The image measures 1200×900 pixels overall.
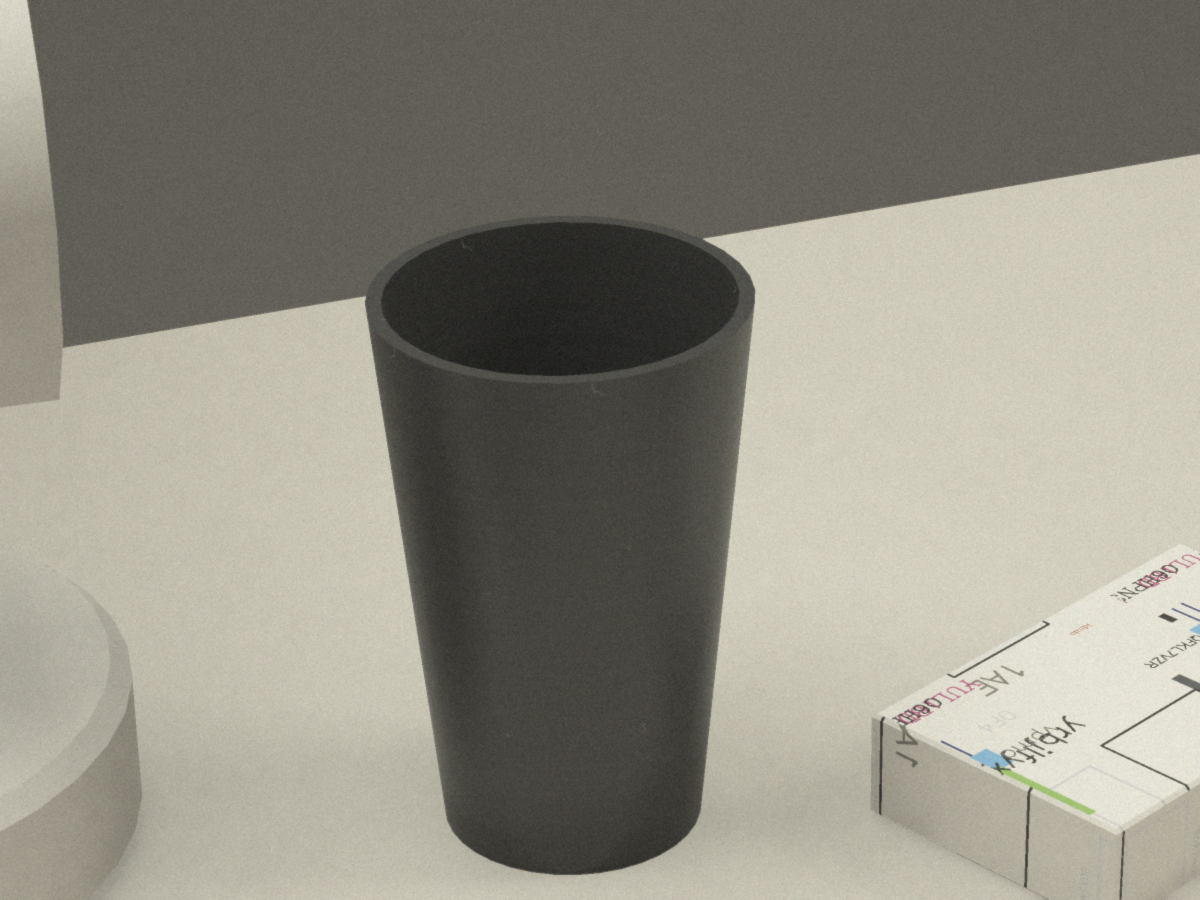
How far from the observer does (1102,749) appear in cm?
78.8

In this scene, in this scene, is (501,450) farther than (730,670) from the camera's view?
No

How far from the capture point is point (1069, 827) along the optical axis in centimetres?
77.1

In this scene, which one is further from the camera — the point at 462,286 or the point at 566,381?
the point at 462,286

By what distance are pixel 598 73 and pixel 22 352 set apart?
9.395 ft

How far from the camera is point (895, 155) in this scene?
340.1 centimetres

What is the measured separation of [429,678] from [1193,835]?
14.9 cm

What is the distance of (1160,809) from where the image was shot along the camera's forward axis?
0.771 meters

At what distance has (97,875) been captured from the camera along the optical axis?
2.577 feet

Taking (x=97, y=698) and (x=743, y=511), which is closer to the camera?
(x=97, y=698)

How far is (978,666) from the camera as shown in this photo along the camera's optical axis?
817 millimetres

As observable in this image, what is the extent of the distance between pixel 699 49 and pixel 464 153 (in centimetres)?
30.0

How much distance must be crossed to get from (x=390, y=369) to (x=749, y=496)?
19.4cm

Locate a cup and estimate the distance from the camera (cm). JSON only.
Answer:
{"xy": [566, 521], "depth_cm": 74.9}

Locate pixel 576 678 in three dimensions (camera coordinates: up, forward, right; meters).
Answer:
(-0.043, 0.769, -0.004)

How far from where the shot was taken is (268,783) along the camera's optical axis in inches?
32.53

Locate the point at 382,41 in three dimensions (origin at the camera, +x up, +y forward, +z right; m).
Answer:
(0.364, 3.648, -0.194)

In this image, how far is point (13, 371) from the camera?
73.3 cm
